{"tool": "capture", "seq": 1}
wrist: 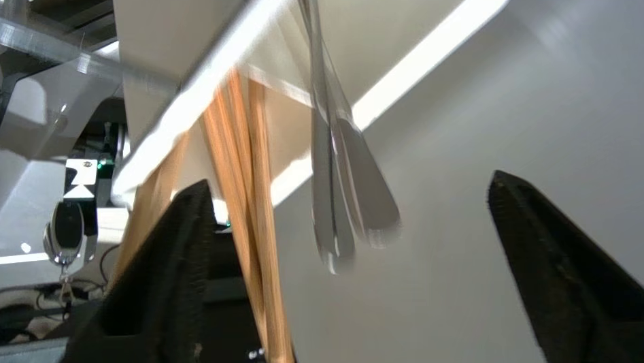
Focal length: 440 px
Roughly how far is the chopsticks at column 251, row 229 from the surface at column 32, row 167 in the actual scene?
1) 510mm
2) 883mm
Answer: 1
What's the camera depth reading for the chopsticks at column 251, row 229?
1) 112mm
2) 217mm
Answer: 2
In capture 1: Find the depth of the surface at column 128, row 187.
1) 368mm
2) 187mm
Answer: 2
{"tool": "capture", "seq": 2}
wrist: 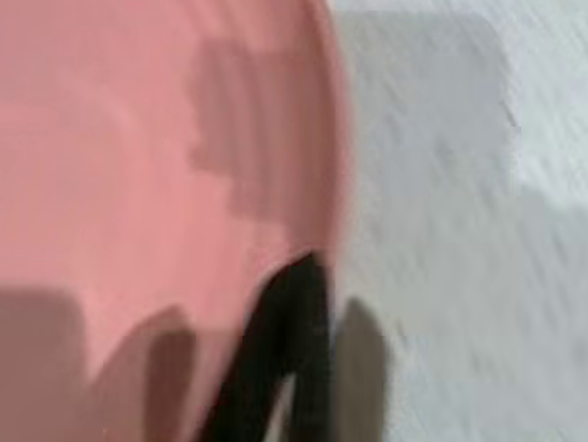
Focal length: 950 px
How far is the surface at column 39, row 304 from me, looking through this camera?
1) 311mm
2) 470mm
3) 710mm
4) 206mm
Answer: 4
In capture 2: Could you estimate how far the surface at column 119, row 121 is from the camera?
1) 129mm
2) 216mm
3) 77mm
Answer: 2
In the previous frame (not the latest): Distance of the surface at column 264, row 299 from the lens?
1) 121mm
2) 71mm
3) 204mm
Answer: 3
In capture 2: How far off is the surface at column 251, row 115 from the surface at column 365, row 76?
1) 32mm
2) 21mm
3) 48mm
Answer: 1
